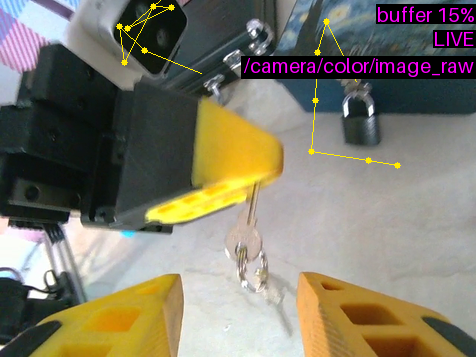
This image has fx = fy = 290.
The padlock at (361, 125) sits 22.0 centimeters from the gripper's fingertips.
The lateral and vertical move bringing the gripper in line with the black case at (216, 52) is 2.9 centimeters left and 5.3 centimeters up.
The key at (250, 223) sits 3.4 centimeters from the gripper's fingertips.
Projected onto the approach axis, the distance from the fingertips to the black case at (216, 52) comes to 36.6 centimeters.
